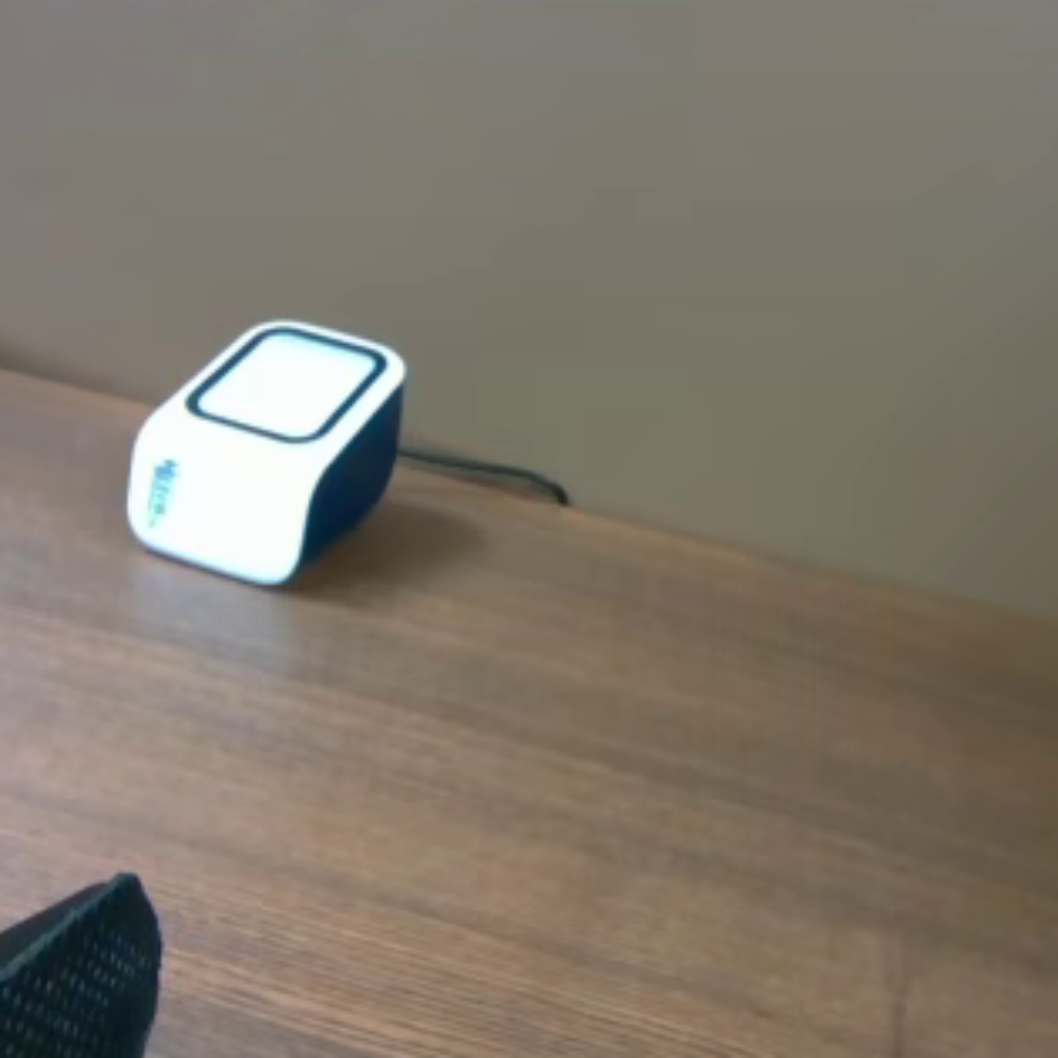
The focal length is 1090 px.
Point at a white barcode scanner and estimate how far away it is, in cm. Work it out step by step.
Position in the image: (270, 441)
Edge pixels: (155, 413), (383, 483)
Span in pixels = sqrt((383 - 155)**2 + (483 - 413)**2) = 239 px
Physical span ~ 10.8 cm
Depth = focal length * physical span / span in pixels = 1090 * 10.8 / 239 = 49.3 cm
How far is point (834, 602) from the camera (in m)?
0.602
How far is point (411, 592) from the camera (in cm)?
51.9
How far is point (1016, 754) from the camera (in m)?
0.499
